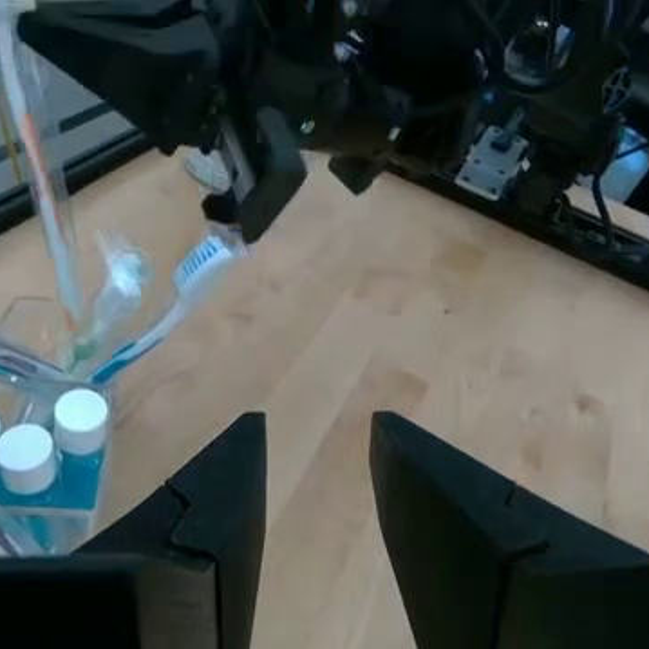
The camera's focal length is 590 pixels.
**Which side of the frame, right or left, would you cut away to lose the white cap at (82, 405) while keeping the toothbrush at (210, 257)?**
left

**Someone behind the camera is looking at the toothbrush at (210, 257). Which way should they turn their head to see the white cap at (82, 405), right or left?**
left

